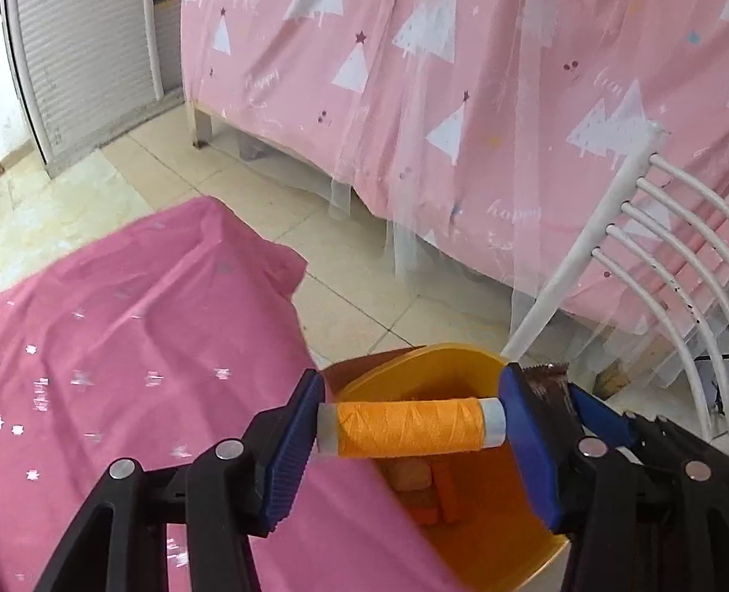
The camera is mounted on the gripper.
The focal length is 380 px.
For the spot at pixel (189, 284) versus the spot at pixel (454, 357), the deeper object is the spot at pixel (454, 357).
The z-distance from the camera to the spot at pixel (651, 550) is 5 centimeters.
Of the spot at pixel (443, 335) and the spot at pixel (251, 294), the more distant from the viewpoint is the spot at pixel (443, 335).
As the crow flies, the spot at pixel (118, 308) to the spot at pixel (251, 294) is 9 centimeters.
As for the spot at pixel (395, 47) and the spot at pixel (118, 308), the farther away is the spot at pixel (395, 47).
